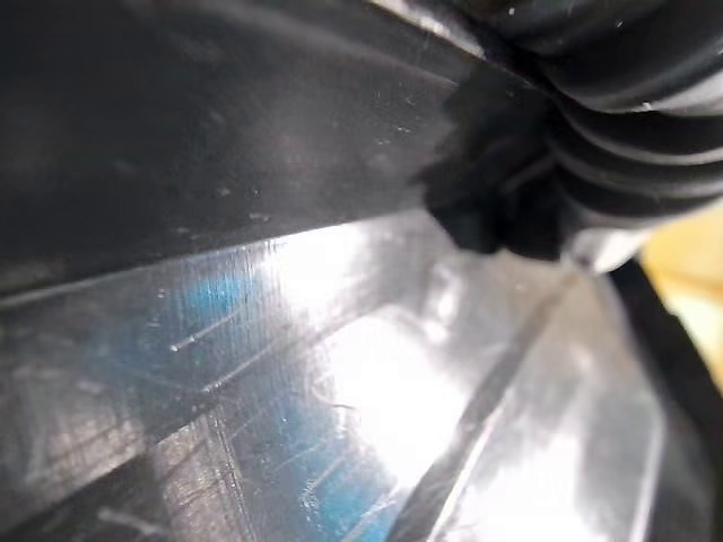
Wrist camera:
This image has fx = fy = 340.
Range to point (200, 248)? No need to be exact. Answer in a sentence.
The camera depth at point (200, 248) is 7 centimetres.
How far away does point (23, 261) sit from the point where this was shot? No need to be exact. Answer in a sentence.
The depth of point (23, 261) is 5 centimetres.
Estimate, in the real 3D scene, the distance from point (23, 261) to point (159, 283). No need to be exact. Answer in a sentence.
Point (23, 261) and point (159, 283) sit about 2 centimetres from each other.
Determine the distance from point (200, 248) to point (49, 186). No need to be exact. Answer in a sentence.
Point (200, 248) and point (49, 186) sit about 3 centimetres from each other.
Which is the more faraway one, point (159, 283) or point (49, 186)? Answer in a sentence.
Out of point (159, 283) and point (49, 186), the one further from the camera is point (159, 283).
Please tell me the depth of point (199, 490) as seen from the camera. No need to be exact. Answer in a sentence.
The range from the camera to point (199, 490) is 6 centimetres.
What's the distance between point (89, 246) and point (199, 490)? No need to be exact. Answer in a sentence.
Going straight from point (89, 246) to point (199, 490) covers 5 centimetres.
